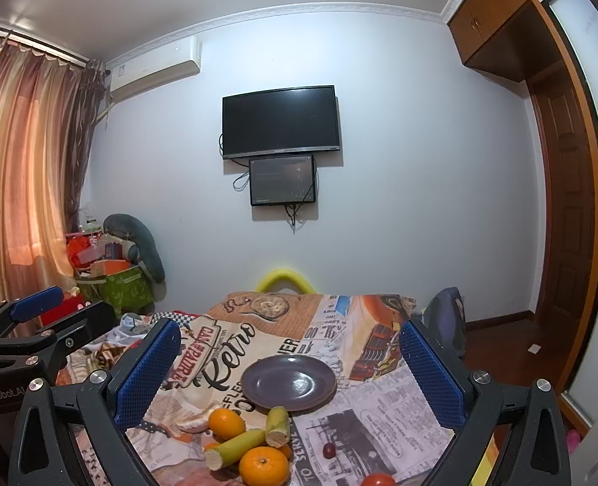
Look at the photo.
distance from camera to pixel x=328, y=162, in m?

approx. 1.536 metres

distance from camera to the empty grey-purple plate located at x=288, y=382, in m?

approx. 0.490 metres

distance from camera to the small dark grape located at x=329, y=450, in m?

approx. 0.296 metres

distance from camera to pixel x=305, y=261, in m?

approx. 1.626 metres

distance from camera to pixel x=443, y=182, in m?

approx. 1.490 metres

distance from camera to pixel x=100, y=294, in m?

approx. 1.275 metres

